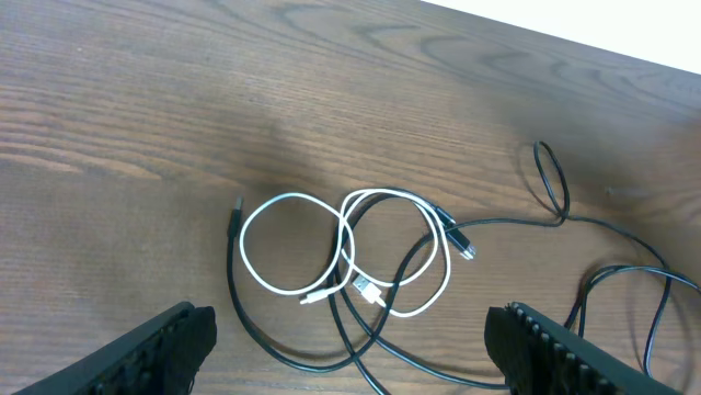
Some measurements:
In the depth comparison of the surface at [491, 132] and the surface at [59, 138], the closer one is the surface at [59, 138].
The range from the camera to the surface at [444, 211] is 39.2 cm.
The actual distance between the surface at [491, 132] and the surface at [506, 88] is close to 9.9 cm.
